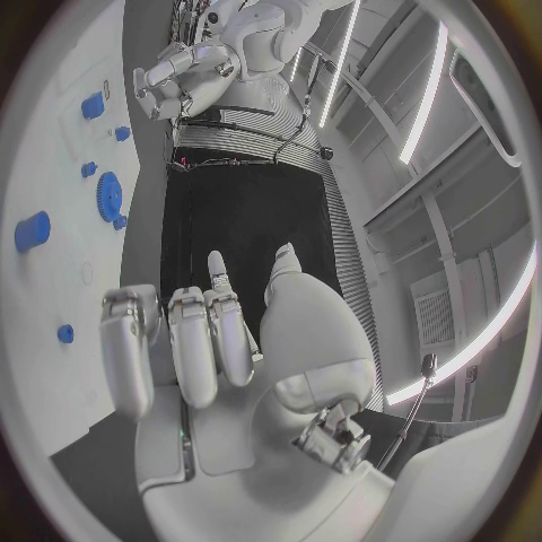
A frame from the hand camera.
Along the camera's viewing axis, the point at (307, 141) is 1.78 meters out.
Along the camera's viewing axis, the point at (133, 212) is 0.25 meters out.
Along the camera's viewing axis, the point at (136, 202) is 0.26 meters out.
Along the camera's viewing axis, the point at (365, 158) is 2.19 meters out.
